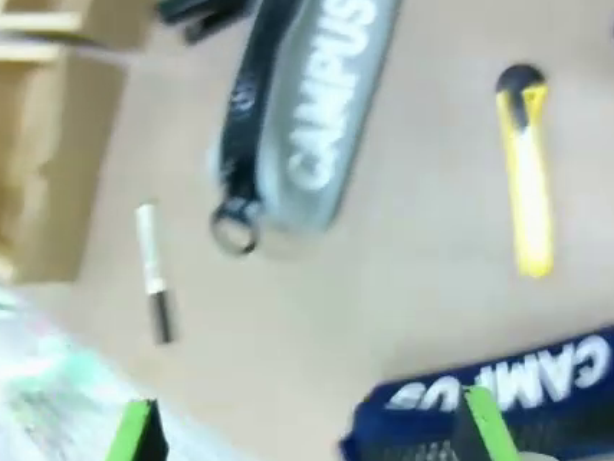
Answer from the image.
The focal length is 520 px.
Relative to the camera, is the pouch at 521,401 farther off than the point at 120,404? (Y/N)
N
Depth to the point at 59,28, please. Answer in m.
about 0.440 meters
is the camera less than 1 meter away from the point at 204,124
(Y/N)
Y
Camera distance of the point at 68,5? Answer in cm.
about 57.5 centimeters
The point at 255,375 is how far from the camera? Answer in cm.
about 43.0 centimeters
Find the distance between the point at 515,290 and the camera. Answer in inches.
about 13.3 inches
